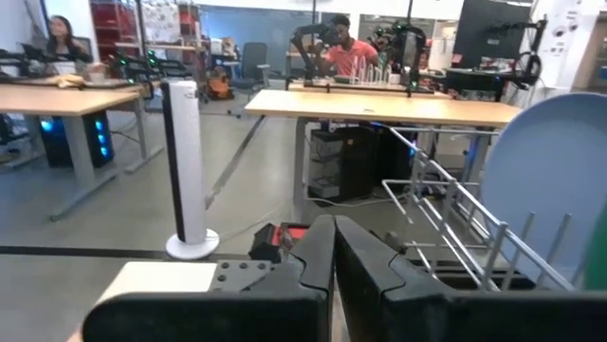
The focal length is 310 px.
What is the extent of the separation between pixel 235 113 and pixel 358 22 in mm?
2109

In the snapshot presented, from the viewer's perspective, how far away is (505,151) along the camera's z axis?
0.295 meters

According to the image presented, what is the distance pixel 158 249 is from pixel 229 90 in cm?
374.8

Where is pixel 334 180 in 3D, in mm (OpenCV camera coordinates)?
(203, 49, 2243)

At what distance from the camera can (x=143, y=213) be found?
2042 mm

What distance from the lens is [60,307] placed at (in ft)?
4.300

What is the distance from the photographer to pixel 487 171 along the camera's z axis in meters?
0.294

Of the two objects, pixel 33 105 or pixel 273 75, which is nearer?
pixel 33 105

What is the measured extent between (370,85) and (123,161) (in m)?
2.293

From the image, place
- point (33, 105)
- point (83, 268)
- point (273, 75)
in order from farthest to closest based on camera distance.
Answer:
point (273, 75)
point (33, 105)
point (83, 268)

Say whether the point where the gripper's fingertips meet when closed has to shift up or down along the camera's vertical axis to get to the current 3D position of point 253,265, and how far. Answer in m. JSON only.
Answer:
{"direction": "down", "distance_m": 0.080}

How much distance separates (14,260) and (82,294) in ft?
1.709

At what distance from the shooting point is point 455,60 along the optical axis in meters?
2.546

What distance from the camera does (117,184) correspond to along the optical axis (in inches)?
94.98

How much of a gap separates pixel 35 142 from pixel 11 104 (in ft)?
4.004

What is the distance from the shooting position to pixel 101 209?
6.738ft

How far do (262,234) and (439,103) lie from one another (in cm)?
153.6

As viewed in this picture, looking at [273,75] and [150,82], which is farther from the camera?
[273,75]

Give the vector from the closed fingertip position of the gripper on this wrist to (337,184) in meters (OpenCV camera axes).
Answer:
(0.214, 0.058, 2.135)

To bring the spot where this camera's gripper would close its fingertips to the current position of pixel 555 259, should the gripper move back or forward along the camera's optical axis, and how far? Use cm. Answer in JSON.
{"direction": "forward", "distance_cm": 18.4}

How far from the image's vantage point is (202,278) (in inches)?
13.34

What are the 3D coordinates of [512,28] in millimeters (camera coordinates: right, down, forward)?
(1672, -1183, 2462)

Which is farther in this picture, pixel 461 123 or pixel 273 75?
pixel 273 75

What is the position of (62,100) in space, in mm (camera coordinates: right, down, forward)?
(-1565, -473, 1945)

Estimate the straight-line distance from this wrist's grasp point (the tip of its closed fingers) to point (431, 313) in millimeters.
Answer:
68

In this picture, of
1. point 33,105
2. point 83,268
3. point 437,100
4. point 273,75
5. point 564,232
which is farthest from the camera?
point 273,75

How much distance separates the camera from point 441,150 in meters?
3.175
